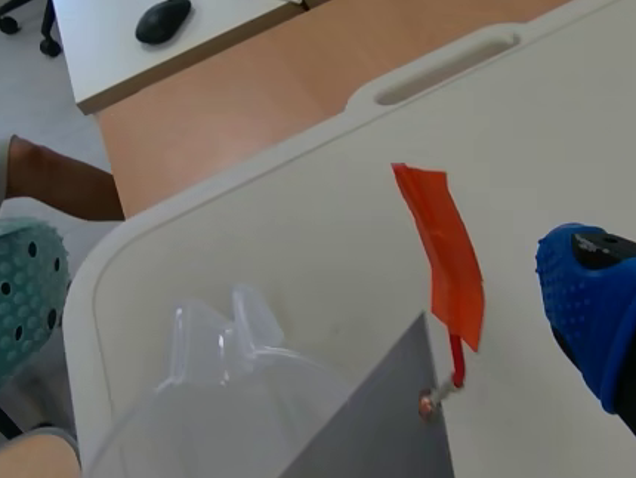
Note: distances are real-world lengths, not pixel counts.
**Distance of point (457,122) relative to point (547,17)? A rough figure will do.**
10 cm

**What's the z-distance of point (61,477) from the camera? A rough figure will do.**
52 cm

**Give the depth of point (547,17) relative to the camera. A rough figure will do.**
36 cm

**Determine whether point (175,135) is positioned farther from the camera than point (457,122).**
yes

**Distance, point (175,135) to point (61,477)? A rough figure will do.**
40 cm

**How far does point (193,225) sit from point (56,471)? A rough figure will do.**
32 cm

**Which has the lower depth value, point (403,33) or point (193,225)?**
point (193,225)

